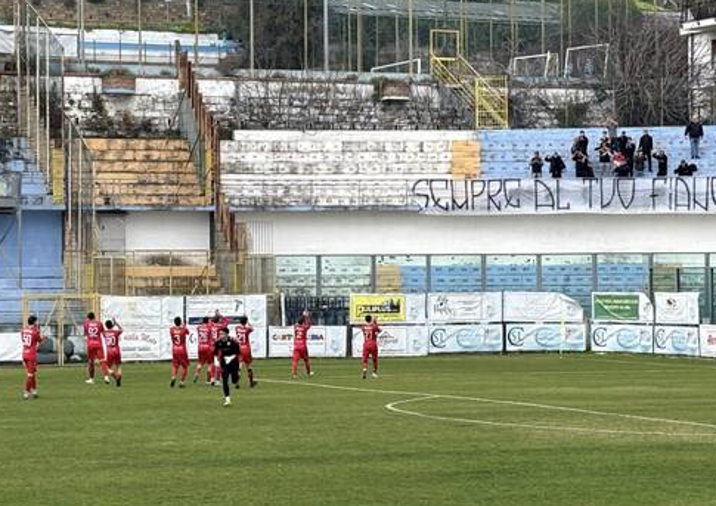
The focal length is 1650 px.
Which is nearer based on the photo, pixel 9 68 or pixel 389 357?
pixel 389 357

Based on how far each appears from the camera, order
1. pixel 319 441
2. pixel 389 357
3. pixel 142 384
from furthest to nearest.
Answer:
pixel 389 357 → pixel 142 384 → pixel 319 441

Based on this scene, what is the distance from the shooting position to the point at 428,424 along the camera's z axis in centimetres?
2953

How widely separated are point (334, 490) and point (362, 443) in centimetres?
564

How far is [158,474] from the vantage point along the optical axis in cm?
2229

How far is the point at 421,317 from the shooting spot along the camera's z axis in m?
57.8

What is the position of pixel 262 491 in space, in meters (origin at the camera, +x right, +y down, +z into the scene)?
(-1.19, 2.96, 20.50)

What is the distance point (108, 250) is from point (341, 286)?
11672 mm

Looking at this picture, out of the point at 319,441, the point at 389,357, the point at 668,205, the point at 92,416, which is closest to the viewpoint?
the point at 319,441

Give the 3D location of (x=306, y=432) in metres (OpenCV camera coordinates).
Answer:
(-0.88, 3.06, 28.14)

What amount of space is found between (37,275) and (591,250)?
2296cm

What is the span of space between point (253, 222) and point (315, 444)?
139 ft

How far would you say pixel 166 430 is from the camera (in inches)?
1141

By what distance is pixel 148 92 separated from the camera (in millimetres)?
76221

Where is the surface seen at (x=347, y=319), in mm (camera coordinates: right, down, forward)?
(-364, 2341, 58293)

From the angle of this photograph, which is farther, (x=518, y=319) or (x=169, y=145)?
(x=169, y=145)

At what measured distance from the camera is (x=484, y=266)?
6070 centimetres

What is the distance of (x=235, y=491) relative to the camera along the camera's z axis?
20.5m

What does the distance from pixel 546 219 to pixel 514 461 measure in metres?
47.0

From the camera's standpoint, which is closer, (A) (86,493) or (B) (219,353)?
(A) (86,493)

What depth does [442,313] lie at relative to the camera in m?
57.9

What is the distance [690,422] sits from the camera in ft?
96.8

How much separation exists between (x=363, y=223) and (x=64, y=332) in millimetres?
17868
